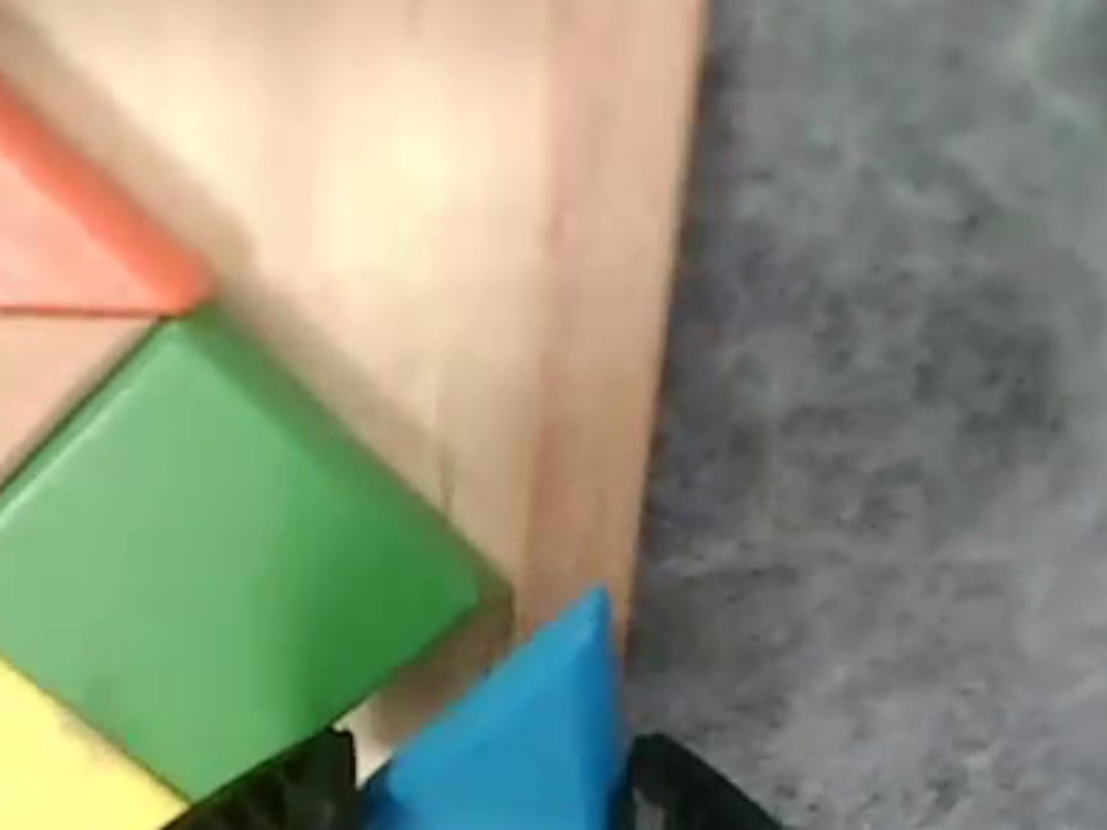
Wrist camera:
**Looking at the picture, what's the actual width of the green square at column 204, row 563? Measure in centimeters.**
I'd estimate 3.6 centimeters.

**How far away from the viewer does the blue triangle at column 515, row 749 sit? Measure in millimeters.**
About 111 millimeters from the camera.

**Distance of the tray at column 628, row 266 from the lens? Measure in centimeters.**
It's about 10.1 centimeters away.

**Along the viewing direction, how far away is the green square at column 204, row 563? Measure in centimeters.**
The depth is 11.1 centimeters.

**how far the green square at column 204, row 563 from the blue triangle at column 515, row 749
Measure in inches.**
I get 1.2 inches.

